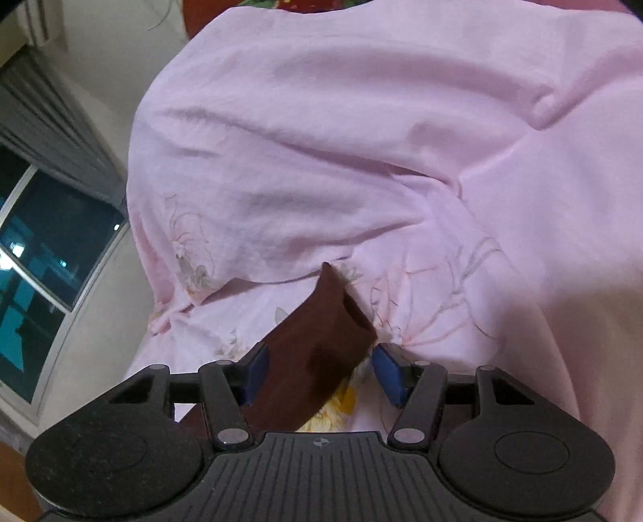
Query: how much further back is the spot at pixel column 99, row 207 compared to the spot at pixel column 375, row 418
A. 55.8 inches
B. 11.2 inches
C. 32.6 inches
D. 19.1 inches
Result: A
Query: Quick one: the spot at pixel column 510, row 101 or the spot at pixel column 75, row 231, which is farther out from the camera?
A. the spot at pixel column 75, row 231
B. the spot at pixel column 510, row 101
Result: A
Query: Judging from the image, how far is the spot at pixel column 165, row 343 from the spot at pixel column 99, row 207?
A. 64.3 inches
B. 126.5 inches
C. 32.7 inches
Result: A
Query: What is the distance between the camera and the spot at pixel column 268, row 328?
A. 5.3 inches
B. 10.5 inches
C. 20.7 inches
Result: B
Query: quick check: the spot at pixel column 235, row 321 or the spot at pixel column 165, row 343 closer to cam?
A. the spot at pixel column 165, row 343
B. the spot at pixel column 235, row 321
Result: B
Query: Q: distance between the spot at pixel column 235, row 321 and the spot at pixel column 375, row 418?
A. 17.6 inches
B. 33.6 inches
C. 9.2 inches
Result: C
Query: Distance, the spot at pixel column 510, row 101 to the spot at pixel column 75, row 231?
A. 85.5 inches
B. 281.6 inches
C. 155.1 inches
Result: A
